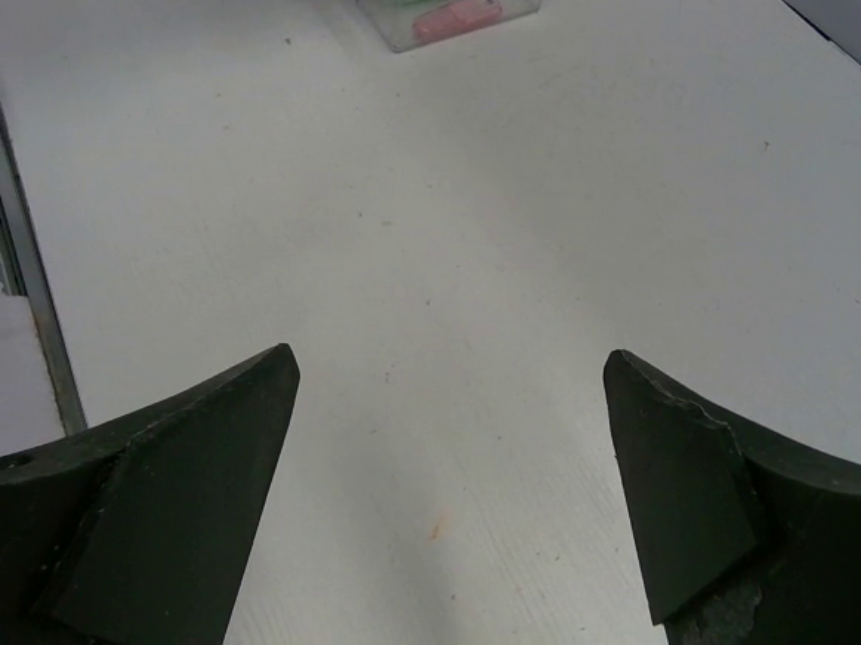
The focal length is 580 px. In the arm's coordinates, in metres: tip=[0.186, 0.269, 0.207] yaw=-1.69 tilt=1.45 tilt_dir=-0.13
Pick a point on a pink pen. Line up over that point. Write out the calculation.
Pink pen: pixel (465, 15)
Going straight down, the gripper lands at: (415, 515)
Error right in the image ≈ 0.015 m
Error up in the image ≈ 0.403 m
Image right, in the arm's axes = (cos(yaw), sin(yaw)) = (cos(-1.69), sin(-1.69)) = (-0.119, -0.993)
Image up, in the arm's axes = (-sin(yaw), cos(yaw)) = (0.993, -0.119)
Move = error right · image right + error up · image up = 0.015 · (-0.119, -0.993) + 0.403 · (0.993, -0.119) = (0.398, -0.063) m
Target = tip + move = (0.186, 0.269) + (0.398, -0.063) = (0.584, 0.206) m
Length of the move = √(0.398² + (-0.063)²) = 0.403 m
Lined up before moving (within 0.02 m)? 0.403 ≥ 0.02, so no
